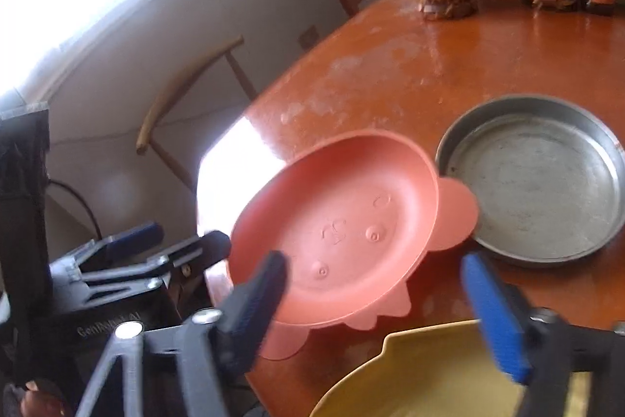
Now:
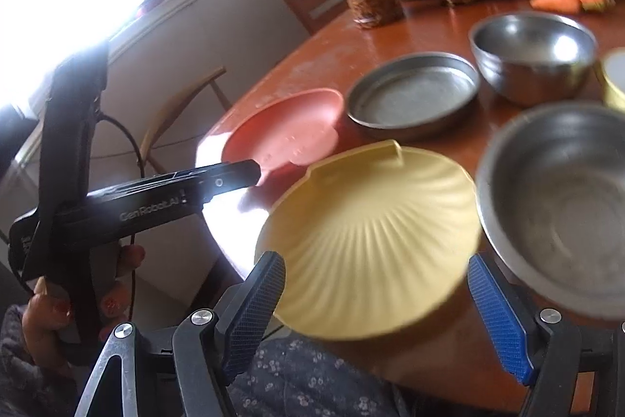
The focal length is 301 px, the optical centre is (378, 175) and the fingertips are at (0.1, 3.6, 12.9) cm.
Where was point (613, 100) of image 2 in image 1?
out of view
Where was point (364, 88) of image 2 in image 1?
[458, 138]
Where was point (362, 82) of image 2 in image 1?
[456, 128]
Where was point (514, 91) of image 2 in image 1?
out of view
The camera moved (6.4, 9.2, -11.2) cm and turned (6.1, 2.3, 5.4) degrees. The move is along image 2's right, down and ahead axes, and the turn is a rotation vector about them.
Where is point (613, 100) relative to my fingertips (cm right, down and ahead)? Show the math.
Match in image 1: out of view, so can't triangulate
Depth by eye ≈ 17.1 cm
Right of the camera ≈ 17.8 cm
Down from the camera ≈ -5.7 cm
From the fingertips = (right, down, depth) − fingertips = (17.8, -5.7, 17.1) − (0.1, 3.6, 12.9) = (17.7, -9.3, 4.2) cm
Between the fingers? no
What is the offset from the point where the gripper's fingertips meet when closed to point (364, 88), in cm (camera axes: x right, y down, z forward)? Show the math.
Match in image 1: (458, 138)
Lens distortion: small
Without the rotation = (458, 138) rotated by (-6.1, -2.3, -5.4) degrees = (442, 164)
Parallax in x = 442 − 364 = 78 px
Pixels from centre = 442 − 378 = 64 px
Depth = (focal length × move right − pixels from centre × move ahead) ÷ parallax = (301 × 6.4 − 64 × (-11.2)) ÷ 78 = (1926.4 − (-716.8)) ÷ 78 = 2643.2 ÷ 78 = 33.9 cm
Right of the camera ≈ -1.7 cm
Down from the camera ≈ -10.2 cm
From the fingertips = (right, down, depth) − fingertips = (-1.7, -10.2, 33.9) − (0.1, 3.6, 12.9) = (-1.8, -13.8, 21.0) cm
Between the fingers? no
